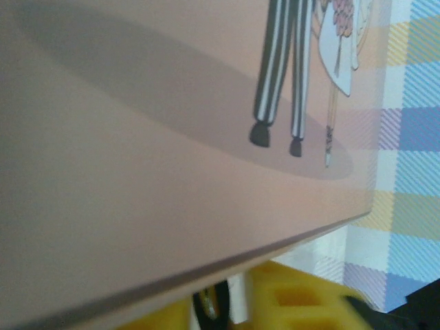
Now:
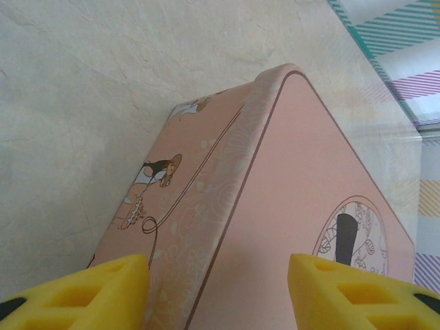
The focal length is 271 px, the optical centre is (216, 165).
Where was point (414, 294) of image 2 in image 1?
on the gripper
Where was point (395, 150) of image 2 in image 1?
out of view
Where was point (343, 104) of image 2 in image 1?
out of view
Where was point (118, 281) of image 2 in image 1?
on the gripper
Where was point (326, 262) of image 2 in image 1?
on the gripper
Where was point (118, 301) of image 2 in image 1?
on the gripper
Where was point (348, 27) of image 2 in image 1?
out of view
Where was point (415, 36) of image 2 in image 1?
out of view
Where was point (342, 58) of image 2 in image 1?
out of view
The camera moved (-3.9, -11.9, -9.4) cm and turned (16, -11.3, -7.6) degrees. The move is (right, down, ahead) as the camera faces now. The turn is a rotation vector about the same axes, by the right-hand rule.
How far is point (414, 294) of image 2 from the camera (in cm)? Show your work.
Same point in image 1: it moves with the camera, so can't triangulate
Depth by eye: about 6.2 cm
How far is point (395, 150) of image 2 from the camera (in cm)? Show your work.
Same point in image 1: out of view, so can't triangulate
Depth by eye: about 48.8 cm
